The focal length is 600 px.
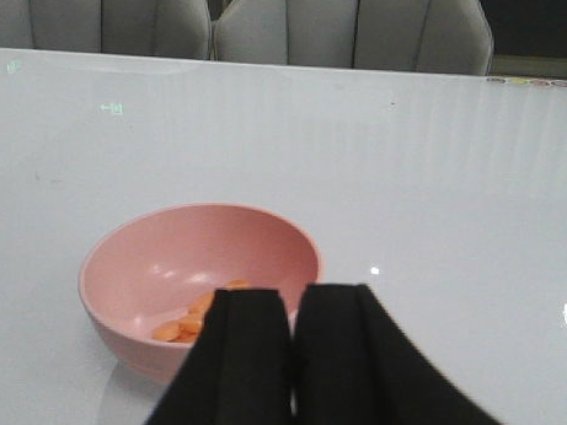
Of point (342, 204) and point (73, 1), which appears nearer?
point (342, 204)

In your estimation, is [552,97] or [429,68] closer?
[552,97]

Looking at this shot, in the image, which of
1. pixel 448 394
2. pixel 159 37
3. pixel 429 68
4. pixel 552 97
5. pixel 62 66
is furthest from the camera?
pixel 159 37

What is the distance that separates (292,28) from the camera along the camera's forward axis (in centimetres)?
110.4

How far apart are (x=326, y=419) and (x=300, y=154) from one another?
1.749 ft

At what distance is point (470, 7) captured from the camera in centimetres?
98.4

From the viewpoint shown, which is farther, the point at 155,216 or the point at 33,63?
the point at 33,63

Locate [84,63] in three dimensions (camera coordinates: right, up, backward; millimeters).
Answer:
(-288, 216, -863)

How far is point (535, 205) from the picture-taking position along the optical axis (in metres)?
0.532

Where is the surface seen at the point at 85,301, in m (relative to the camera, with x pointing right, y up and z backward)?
(-0.101, -0.045, -0.313)

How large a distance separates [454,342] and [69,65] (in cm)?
68.6

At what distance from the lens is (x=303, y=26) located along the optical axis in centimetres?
110.4

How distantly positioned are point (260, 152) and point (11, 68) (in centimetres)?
44.5

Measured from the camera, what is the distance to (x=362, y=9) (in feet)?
3.622

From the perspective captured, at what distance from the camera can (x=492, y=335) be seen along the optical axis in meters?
0.388

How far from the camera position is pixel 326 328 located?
102mm

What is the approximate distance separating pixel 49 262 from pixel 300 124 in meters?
0.327

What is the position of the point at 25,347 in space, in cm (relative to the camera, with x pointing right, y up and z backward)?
(-15.5, -8.0, -37.2)

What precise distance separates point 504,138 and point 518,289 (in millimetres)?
274

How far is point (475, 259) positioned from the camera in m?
0.459

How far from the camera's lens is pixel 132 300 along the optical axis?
1.245ft

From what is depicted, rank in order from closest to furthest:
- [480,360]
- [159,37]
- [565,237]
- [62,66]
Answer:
[480,360]
[565,237]
[62,66]
[159,37]

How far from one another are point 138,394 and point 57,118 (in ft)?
1.422
